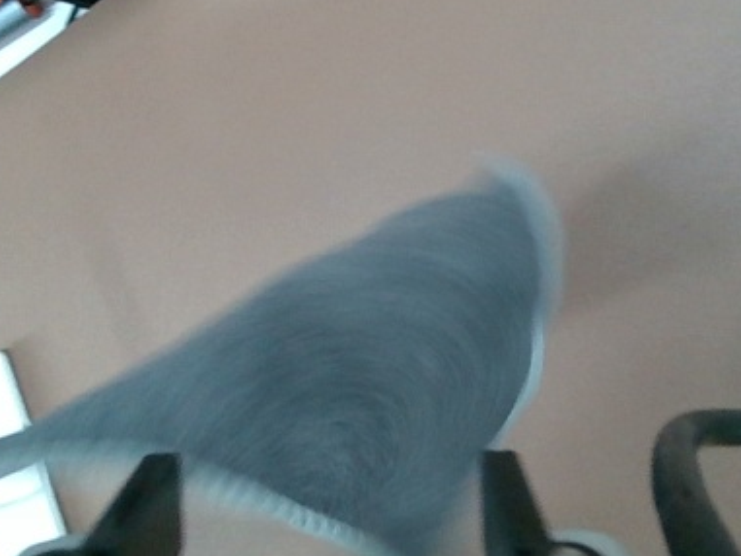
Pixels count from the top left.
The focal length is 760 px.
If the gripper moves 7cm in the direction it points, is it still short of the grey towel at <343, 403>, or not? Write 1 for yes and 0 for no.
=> 0
